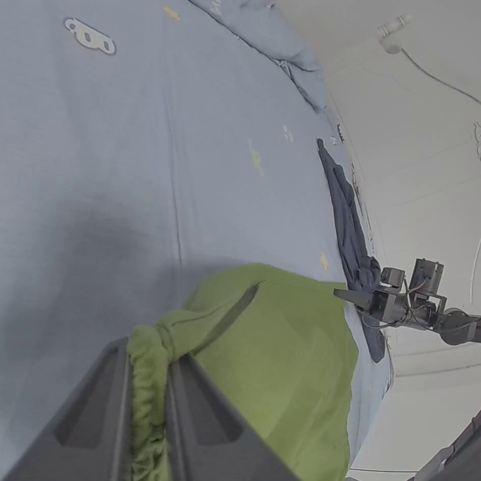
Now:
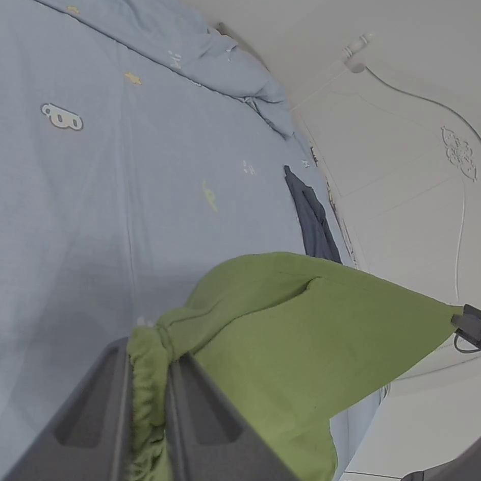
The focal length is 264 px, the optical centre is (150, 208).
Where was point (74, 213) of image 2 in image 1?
[104, 157]
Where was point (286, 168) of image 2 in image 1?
[319, 141]
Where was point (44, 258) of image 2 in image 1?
[59, 218]
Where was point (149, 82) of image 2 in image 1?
[189, 22]
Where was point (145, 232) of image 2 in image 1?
[192, 193]
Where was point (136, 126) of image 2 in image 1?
[178, 63]
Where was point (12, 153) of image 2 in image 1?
[21, 69]
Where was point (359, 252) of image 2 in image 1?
[378, 241]
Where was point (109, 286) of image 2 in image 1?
[148, 262]
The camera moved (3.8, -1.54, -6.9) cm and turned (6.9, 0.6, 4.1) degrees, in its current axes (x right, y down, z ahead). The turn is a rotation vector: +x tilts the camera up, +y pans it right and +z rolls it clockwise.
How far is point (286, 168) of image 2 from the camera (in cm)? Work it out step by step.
Same point in image 1: (319, 141)
Lens distortion: too large to triangulate
Depth ≈ 71.9 cm
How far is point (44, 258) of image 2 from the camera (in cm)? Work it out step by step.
Same point in image 1: (59, 218)
Lens distortion: too large to triangulate
Depth ≈ 20.8 cm
